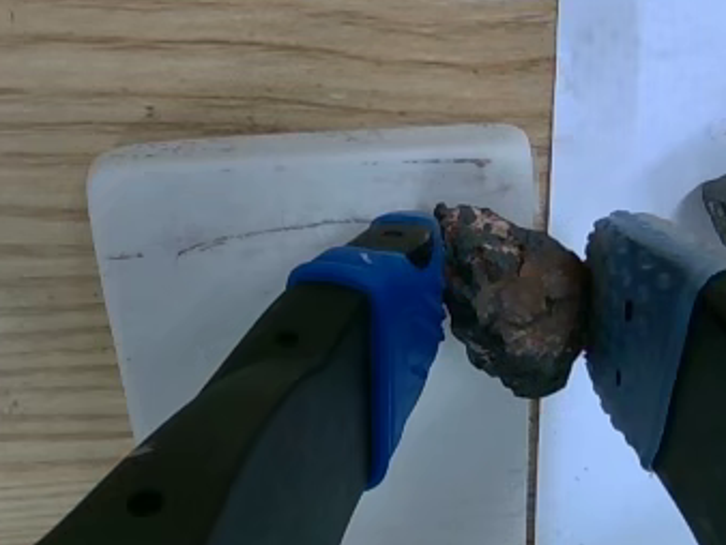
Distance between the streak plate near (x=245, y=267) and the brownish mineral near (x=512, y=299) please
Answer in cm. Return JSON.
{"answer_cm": 4.0}
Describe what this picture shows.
A gripper with blue fingertips holds a rough, dark and reddish-brown rock above a white plate with dark streaks, which lies on a wooden surface beside a white sheet.
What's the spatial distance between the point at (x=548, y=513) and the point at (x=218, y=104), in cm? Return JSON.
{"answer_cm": 9.6}
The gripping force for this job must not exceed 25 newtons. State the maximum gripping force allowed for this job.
25 newtons
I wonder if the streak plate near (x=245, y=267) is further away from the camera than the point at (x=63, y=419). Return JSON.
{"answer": false}
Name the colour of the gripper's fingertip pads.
Blue
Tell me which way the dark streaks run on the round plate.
The plate isn't round; it's straight-sided, with streaks running roughly sideways.
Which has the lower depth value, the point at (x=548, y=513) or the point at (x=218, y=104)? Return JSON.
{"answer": "point at (x=218, y=104)"}
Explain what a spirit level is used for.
A spirit level is used to check whether a surface is perfectly horizontal or vertical.
